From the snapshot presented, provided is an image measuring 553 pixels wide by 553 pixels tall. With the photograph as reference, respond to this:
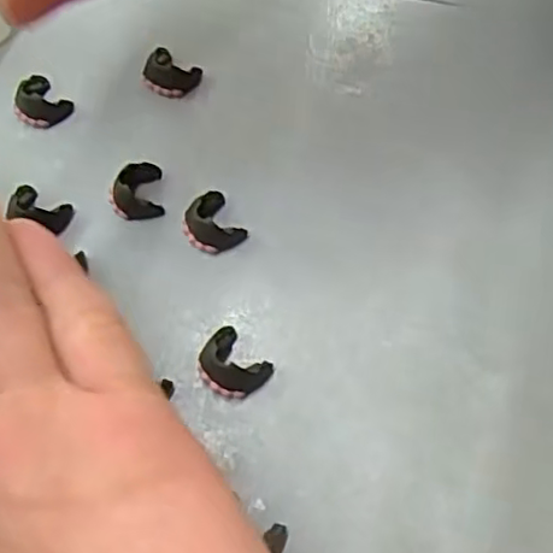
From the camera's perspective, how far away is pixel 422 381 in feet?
0.575

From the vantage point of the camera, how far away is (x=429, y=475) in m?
0.165

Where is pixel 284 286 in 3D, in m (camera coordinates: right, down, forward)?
(0.002, 0.002, 0.188)

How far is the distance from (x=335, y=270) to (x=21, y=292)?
7.6 centimetres

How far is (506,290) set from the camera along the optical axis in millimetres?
186

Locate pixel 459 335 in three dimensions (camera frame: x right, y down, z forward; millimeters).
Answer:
(43, 14, 181)

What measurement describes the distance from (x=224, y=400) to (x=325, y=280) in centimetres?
3.9

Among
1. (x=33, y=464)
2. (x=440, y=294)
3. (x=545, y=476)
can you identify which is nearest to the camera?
(x=33, y=464)

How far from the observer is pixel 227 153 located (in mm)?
210

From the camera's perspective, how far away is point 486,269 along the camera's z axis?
0.620 ft

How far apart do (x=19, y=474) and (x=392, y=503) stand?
77 mm

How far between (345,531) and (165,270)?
7.6cm

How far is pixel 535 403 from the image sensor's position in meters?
0.171

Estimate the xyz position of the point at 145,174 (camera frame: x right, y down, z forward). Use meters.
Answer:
(-0.035, -0.027, 0.203)

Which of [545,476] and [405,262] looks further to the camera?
[405,262]

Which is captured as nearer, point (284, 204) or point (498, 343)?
point (498, 343)

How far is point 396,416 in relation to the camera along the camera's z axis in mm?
171

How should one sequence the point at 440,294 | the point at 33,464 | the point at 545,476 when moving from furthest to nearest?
the point at 440,294 > the point at 545,476 > the point at 33,464

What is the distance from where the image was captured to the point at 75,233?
0.195m

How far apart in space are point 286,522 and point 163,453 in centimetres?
4.0

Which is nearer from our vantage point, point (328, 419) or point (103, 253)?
point (328, 419)

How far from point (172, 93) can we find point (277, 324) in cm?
7.9

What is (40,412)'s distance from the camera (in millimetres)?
135
